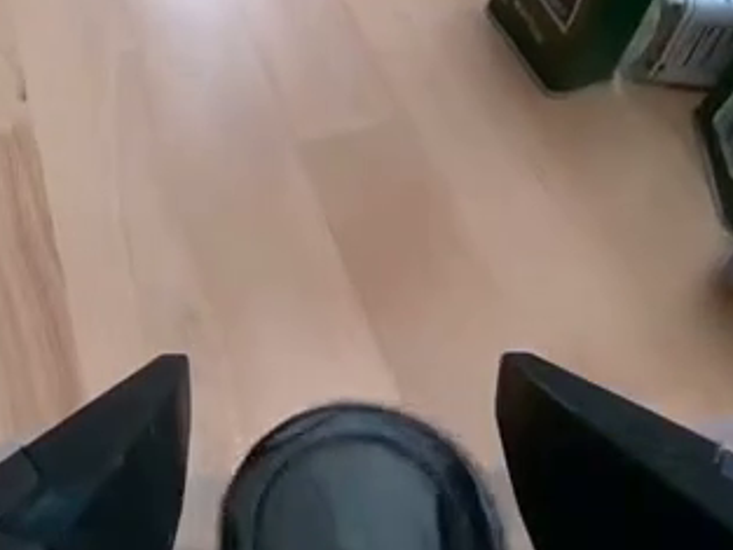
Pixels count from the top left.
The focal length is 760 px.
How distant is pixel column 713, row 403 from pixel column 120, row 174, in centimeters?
About 21.7 centimetres

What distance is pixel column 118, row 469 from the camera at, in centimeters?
About 6.9 centimetres

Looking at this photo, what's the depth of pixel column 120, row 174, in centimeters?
About 27.5 centimetres

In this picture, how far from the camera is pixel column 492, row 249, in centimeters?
About 27.4 centimetres

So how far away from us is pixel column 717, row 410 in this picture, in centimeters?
About 25.2 centimetres

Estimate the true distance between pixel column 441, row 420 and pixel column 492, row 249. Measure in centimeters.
About 6.7 centimetres

